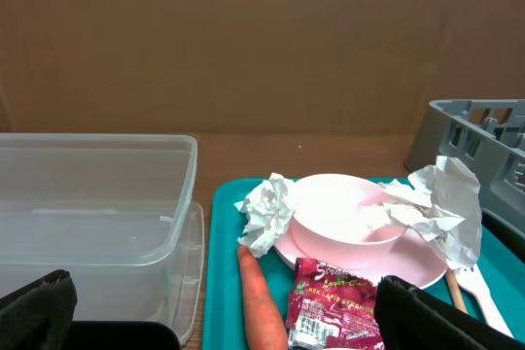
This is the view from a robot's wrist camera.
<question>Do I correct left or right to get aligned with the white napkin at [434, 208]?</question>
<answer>Right</answer>
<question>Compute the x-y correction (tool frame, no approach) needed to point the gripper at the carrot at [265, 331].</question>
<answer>1.1 inches right and 5.0 inches down</answer>
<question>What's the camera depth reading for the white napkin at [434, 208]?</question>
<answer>10.7 inches</answer>
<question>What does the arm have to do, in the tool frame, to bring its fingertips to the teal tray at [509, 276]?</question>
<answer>10.7 inches right, 5.7 inches down and 6.1 inches forward</answer>
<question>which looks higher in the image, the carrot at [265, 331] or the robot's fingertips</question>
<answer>The robot's fingertips</answer>
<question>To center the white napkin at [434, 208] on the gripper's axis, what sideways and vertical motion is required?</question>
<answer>7.1 inches right and 2.9 inches down</answer>
